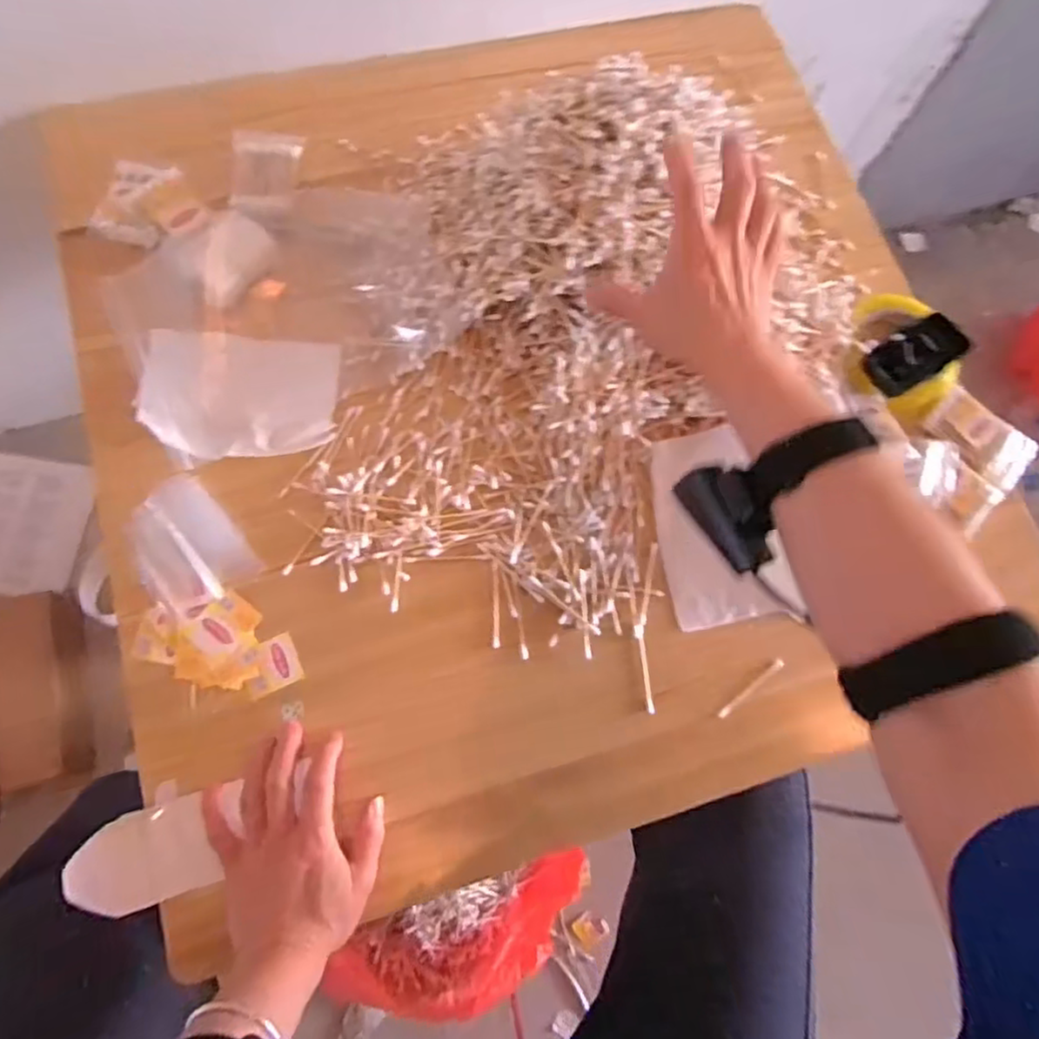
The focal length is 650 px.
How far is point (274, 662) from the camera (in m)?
0.536
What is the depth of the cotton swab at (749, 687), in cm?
54.8
